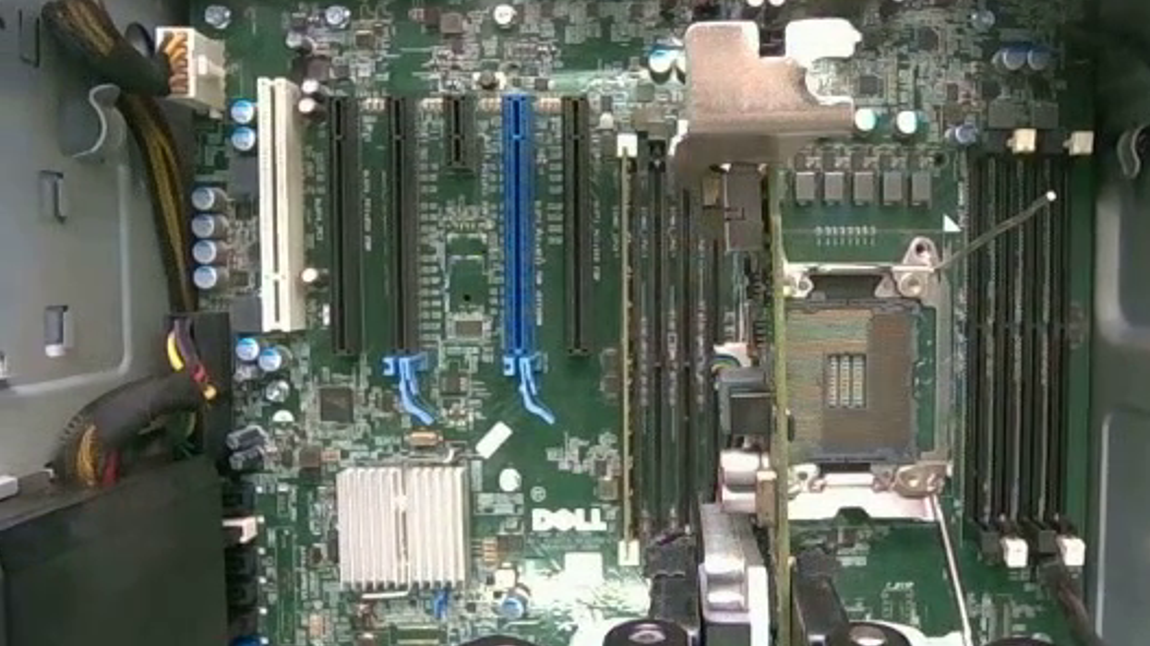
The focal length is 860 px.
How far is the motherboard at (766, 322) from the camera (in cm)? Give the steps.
Real size: about 30.5 cm
Opposite edges: (236, 362), (1089, 298)
Size in the image = sqrt((1089 - 236)^2 + (362 - 298)^2) = 855 px
Depth = focal length * real size / size in the image = 860 * 30.5 / 855 = 30.7 cm
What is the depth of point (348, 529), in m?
0.30
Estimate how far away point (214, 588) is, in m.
0.28
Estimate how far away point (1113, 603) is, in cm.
30.2
